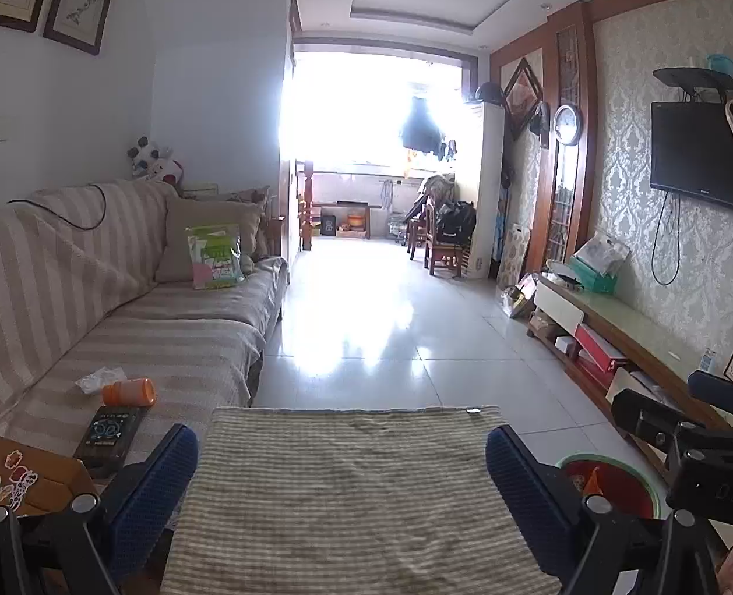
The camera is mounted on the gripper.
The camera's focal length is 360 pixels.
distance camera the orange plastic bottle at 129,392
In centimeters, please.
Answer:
59.8cm
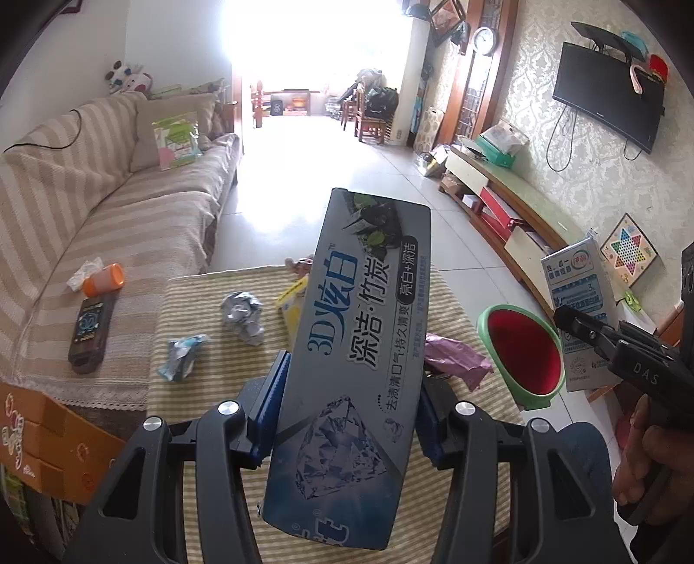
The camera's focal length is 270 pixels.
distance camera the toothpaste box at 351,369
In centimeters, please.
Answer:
8.8cm
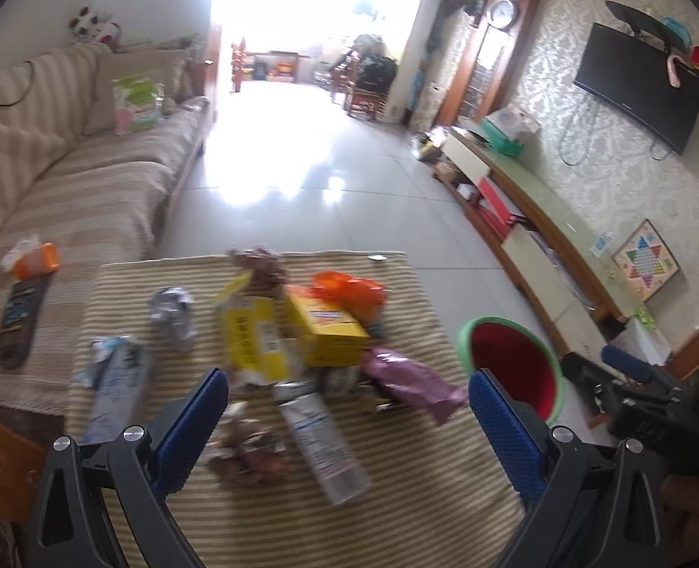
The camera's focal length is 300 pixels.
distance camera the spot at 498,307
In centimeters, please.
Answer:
119.6cm
